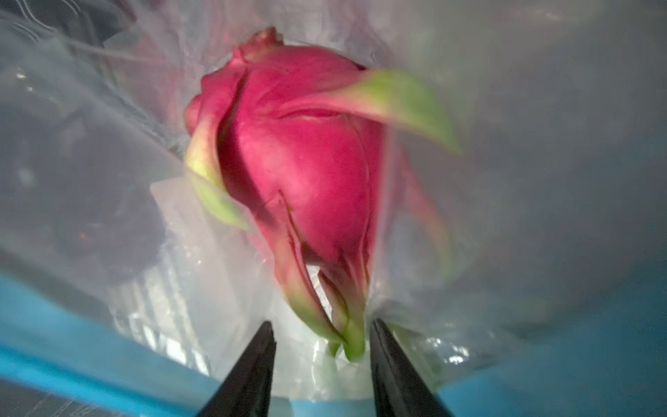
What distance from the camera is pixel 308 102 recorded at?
0.253 feet

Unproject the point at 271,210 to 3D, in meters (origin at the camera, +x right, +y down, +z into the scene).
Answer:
(-0.019, 0.002, 0.087)

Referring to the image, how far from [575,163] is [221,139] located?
34.2 cm

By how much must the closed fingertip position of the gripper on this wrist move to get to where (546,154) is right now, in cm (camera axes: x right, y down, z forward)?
(23.7, -10.0, 15.3)

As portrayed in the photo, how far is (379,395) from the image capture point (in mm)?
85

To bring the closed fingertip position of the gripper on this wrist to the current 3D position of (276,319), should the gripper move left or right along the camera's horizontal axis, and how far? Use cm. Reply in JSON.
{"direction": "left", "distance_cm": 5.4}

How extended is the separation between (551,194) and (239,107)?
31.2 cm

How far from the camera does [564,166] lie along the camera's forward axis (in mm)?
245

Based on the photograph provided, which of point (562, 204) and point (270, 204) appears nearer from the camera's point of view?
point (270, 204)

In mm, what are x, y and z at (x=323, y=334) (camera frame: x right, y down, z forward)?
(0, 49, 94)

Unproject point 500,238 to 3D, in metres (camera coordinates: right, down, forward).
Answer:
(0.184, 0.033, 0.243)

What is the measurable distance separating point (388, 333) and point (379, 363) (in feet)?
0.033

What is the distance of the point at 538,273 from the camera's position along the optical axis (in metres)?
0.234

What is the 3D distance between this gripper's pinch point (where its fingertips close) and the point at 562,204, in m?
0.291

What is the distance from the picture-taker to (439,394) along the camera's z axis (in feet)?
0.734

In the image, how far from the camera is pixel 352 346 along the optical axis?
0.099m

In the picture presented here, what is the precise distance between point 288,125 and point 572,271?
31.2 cm

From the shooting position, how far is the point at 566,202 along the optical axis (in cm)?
24.1

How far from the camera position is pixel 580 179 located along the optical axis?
24.2cm

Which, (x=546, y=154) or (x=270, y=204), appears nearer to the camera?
(x=270, y=204)

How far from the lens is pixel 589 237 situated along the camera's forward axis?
0.768 ft

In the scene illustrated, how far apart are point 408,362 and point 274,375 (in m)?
0.222
